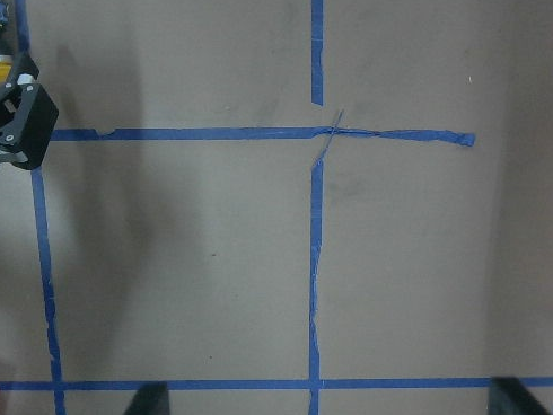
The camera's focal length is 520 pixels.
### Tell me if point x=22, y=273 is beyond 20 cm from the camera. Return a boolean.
True

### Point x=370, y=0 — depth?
42.4 cm.

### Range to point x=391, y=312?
47.9 cm.

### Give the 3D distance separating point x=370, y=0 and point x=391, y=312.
27.3 cm.

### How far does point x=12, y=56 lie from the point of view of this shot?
42.6 cm.

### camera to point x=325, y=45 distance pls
43.2 cm.

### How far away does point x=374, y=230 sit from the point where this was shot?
46.4 cm.

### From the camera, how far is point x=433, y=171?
45.2 cm.

